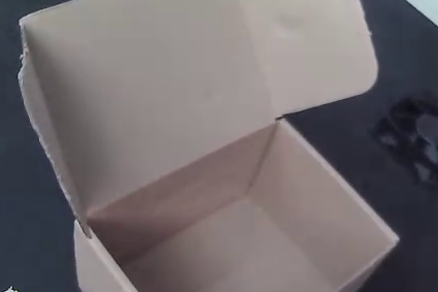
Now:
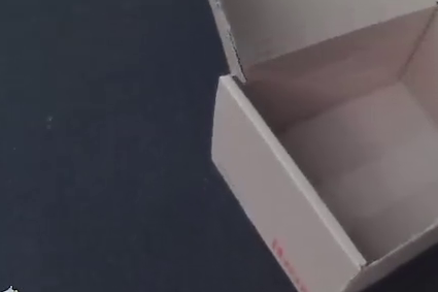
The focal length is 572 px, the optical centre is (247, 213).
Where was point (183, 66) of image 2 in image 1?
[47, 199]
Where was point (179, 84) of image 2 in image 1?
[45, 217]
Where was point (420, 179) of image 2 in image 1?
[271, 286]
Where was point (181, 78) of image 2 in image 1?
[46, 212]
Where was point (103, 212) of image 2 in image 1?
out of view
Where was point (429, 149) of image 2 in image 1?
[278, 257]
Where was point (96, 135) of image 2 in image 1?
out of view
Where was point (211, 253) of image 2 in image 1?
out of view
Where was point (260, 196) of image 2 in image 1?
out of view
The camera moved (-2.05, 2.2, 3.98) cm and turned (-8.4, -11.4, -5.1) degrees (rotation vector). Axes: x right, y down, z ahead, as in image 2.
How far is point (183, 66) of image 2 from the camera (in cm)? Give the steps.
Match in image 1: (47, 199)
Lens distortion: too large to triangulate
Depth by eye ≈ 40.6 cm
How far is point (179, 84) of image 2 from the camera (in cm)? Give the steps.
Match in image 1: (45, 217)
Lens distortion: too large to triangulate
Depth by eye ≈ 39.7 cm
